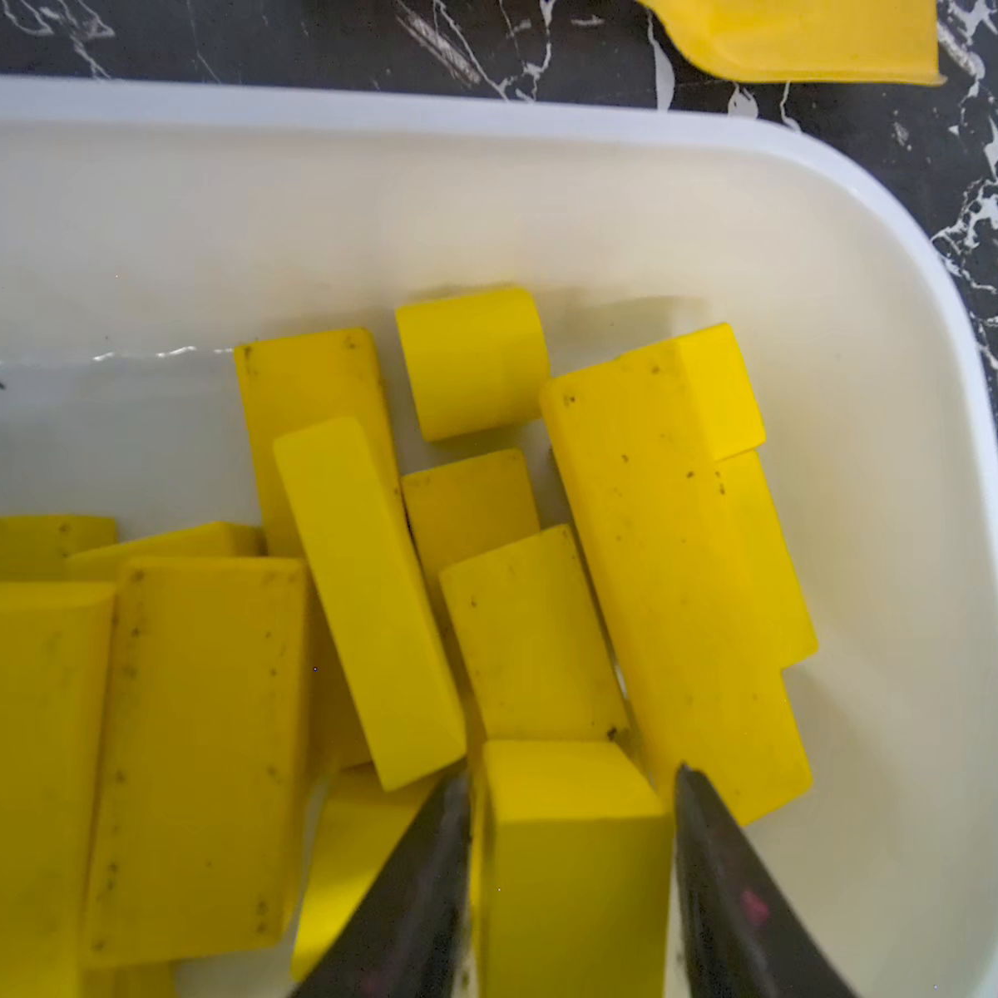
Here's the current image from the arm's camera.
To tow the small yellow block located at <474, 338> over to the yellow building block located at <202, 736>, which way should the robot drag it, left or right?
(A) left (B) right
(A) left
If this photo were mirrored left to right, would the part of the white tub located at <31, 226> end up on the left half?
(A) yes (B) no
(B) no
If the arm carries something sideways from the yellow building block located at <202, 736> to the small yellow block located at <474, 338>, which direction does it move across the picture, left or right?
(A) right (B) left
(A) right
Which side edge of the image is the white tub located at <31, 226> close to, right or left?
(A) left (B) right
(A) left
